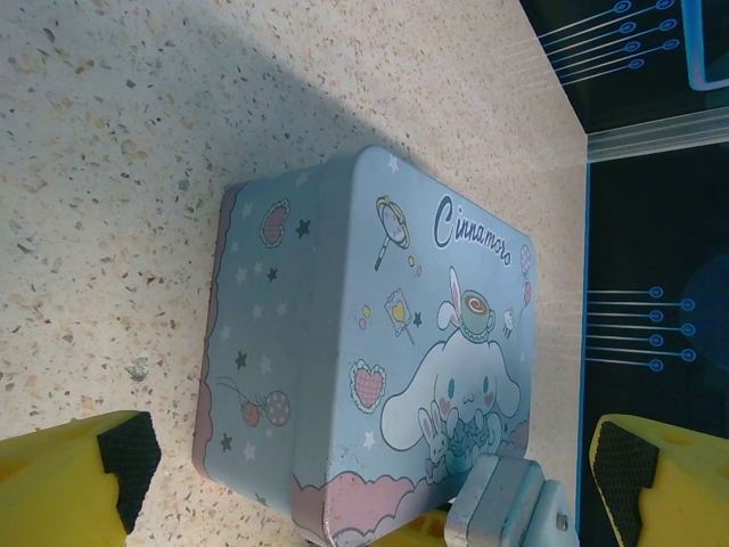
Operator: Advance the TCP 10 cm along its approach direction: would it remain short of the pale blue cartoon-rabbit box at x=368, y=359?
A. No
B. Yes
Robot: A. No
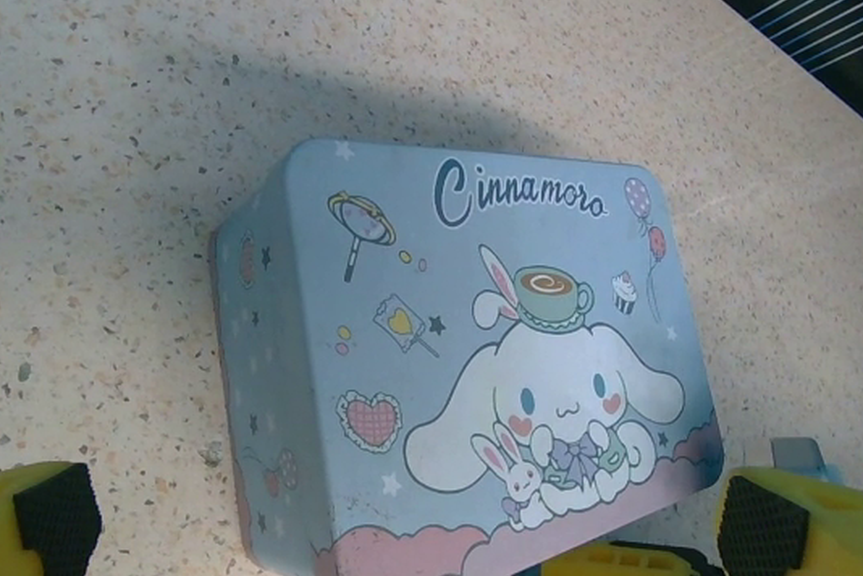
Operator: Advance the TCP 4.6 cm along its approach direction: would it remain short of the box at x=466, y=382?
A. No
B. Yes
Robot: B. Yes
